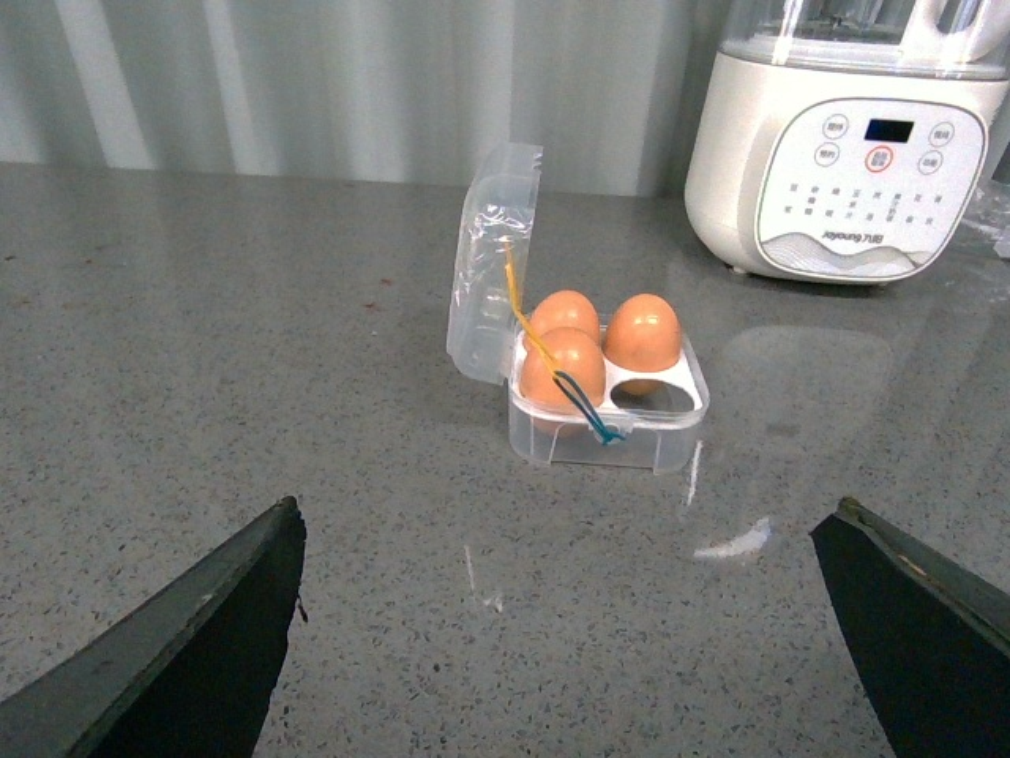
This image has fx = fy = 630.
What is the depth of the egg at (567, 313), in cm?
34.0
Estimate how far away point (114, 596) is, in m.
0.236
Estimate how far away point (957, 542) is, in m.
0.283
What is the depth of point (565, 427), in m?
0.298
